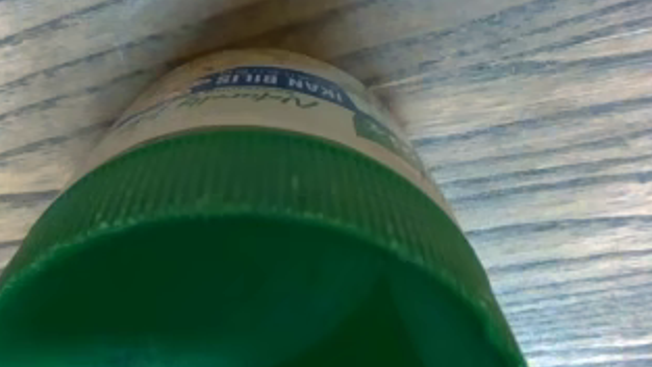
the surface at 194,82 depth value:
114 mm
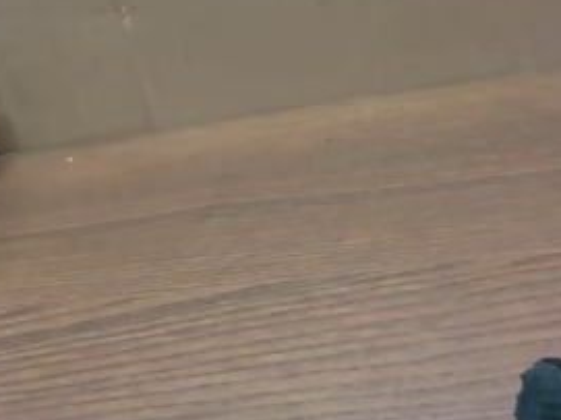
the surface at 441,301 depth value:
384 mm
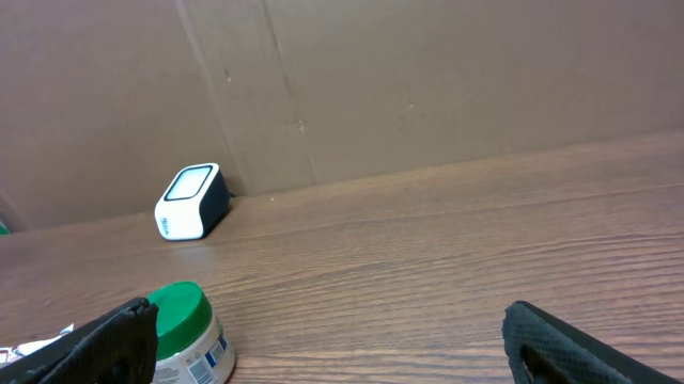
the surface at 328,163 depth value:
645 mm
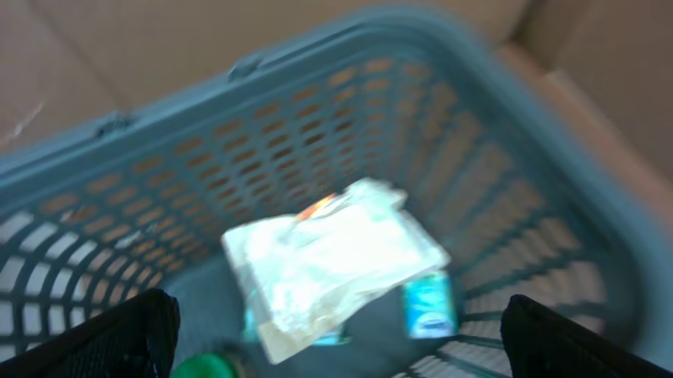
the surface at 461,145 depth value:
299 mm
